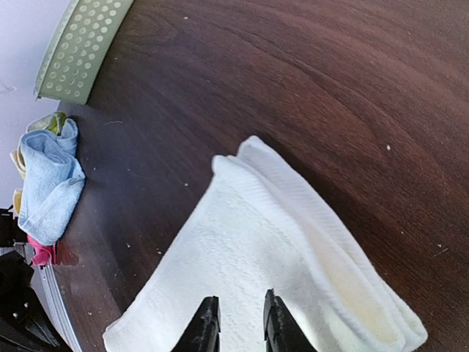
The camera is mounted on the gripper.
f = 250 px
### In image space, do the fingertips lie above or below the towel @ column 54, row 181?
below

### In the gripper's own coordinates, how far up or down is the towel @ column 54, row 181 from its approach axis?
down by 0.038 metres

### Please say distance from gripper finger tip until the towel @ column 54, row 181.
approx. 0.333 metres

